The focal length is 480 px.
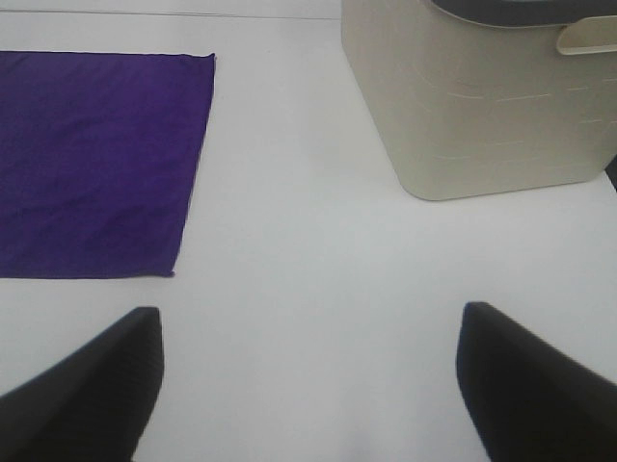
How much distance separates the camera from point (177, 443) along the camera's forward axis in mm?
318

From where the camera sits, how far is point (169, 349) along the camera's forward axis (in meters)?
0.359

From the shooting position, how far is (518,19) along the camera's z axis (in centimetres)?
31.5

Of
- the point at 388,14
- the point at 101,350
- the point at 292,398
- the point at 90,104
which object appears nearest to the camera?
the point at 101,350

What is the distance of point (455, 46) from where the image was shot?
1.108 ft

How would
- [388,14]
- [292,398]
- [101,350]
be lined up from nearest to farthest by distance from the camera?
[101,350] < [292,398] < [388,14]

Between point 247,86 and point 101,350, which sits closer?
point 101,350

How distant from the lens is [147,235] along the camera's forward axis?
42.4cm

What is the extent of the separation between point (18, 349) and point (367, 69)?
415 mm

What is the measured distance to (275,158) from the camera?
50.1cm

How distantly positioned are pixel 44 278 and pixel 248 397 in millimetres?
193

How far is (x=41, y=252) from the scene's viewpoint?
406mm

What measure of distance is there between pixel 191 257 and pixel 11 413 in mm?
346

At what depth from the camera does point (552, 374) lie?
8.4cm

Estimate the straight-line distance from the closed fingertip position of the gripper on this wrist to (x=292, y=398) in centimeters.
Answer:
24.2

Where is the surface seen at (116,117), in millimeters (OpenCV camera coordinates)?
(-207, -104, 523)

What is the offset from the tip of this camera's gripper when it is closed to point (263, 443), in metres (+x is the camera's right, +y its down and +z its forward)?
(-0.030, 0.120, 0.201)

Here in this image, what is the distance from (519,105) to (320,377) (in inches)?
10.23

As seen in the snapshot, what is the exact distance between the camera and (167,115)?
532mm

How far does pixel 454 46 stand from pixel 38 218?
14.60 inches

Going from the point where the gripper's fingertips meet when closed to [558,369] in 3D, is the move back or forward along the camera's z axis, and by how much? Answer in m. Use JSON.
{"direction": "back", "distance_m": 0.034}

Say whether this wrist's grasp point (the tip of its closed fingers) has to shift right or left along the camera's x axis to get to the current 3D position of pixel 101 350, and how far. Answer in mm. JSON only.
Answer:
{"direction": "left", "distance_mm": 40}

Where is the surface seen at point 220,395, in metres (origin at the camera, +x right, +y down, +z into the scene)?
(-0.062, 0.127, 0.340)

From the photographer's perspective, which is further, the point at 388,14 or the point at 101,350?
the point at 388,14

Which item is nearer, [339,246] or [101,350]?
[101,350]

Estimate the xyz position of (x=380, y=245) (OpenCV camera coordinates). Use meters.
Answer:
(0.065, 0.028, 0.435)

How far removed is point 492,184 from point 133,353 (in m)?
0.429
